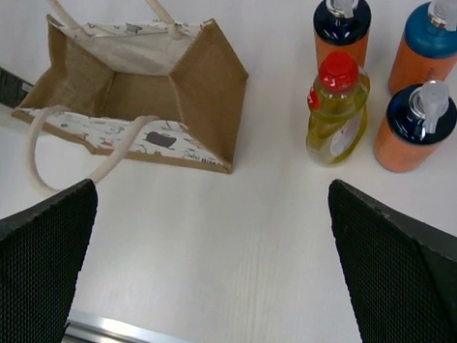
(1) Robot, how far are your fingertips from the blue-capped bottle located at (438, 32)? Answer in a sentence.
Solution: From the end effector fingertips to the blue-capped bottle located at (438, 32) it is 28.2 centimeters.
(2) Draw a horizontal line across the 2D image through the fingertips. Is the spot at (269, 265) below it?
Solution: Yep.
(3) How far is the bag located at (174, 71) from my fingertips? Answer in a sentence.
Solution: The straight-line distance between the gripper tips and the bag is 24.7 centimeters.
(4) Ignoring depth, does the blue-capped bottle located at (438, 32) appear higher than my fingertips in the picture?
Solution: Yep.
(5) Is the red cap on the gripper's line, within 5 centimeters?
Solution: Nope
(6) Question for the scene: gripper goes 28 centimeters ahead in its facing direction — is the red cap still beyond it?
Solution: Nope
